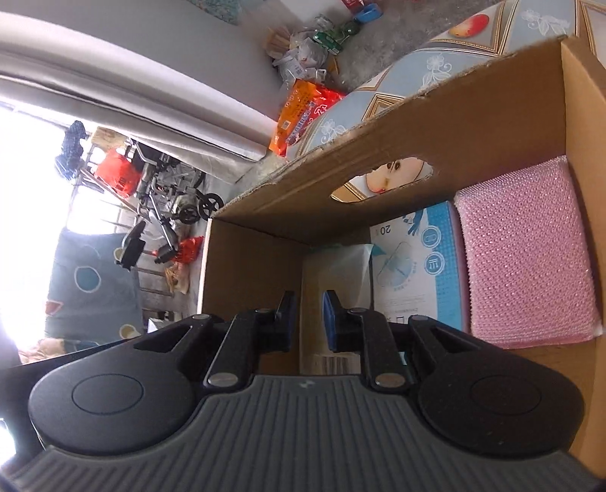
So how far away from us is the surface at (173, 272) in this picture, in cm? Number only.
172.3

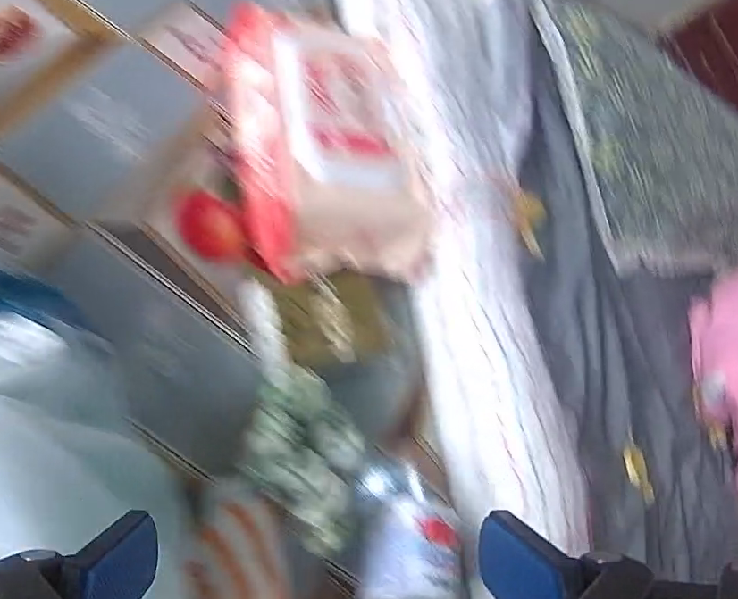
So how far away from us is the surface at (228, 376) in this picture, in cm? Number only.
34.3

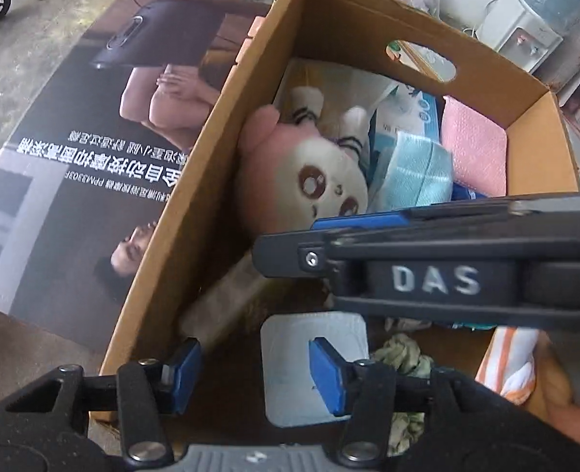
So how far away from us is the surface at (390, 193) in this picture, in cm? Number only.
26.7

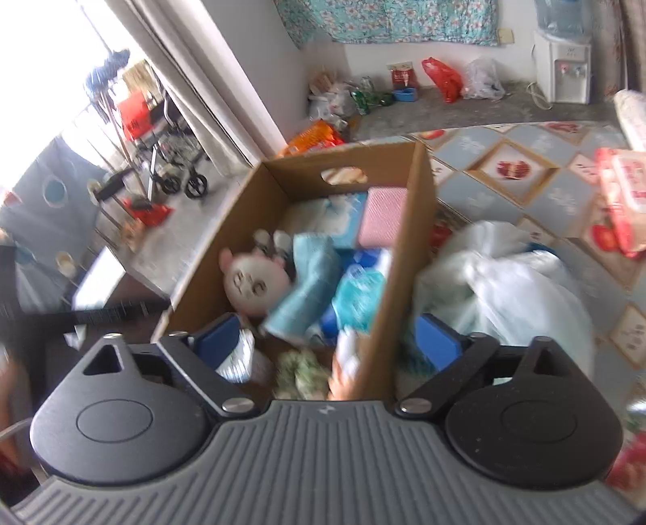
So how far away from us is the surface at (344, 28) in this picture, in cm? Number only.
140.2

